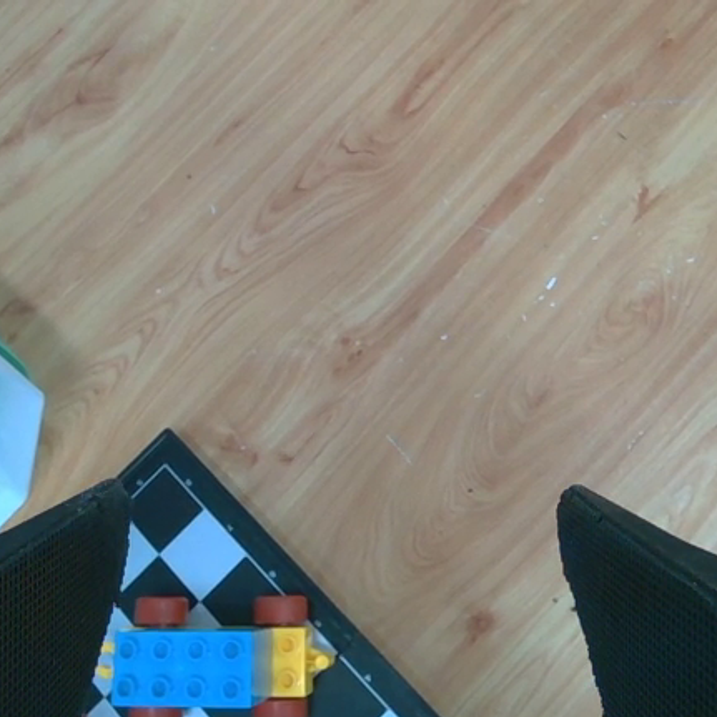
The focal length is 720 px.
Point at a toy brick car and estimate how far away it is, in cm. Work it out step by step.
Location: (182, 669)
Edge pixels: (112, 662), (331, 662)
Apparent size = 331 - 112 = 219 px
Actual size ~ 10.0 cm
Distance = focal length * actual size / apparent size = 720 * 10.0 / 219 = 32.9 cm
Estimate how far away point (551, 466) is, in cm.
39.3
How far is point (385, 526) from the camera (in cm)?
40.0
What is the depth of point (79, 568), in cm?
12.2
